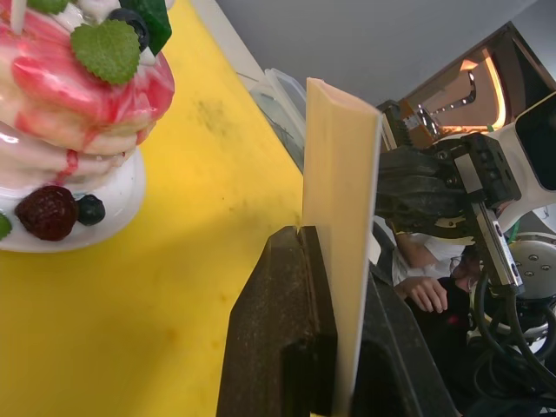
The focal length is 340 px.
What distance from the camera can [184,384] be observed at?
150 mm

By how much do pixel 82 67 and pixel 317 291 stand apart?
3.91 inches

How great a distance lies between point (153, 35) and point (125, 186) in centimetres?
7.5

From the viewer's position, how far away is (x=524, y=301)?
10.36 inches

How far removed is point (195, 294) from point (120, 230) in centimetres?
5.3

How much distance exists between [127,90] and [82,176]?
0.139 ft

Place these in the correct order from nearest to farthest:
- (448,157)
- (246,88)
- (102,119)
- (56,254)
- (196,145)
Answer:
1. (102,119)
2. (56,254)
3. (448,157)
4. (196,145)
5. (246,88)

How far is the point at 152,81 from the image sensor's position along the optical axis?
0.135 m

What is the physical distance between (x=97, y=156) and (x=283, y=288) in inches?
4.24

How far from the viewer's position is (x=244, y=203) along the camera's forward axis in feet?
0.935

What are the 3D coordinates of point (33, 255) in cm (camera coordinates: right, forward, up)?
(-9.5, 13.3, -1.7)

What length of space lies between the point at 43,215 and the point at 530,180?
0.221 metres

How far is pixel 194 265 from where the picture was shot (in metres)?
0.196

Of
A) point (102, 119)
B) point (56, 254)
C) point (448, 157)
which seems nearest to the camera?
point (102, 119)

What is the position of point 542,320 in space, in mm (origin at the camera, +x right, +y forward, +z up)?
(202, 262, -83)

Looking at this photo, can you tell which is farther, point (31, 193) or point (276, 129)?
point (276, 129)

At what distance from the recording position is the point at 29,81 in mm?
100

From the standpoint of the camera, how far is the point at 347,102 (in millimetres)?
62

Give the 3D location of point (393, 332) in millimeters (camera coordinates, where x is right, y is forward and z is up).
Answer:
(21, 62, -22)

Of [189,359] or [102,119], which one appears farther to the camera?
[189,359]

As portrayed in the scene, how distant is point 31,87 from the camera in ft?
0.330

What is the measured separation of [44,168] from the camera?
12.2cm

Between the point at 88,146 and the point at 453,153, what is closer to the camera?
the point at 88,146
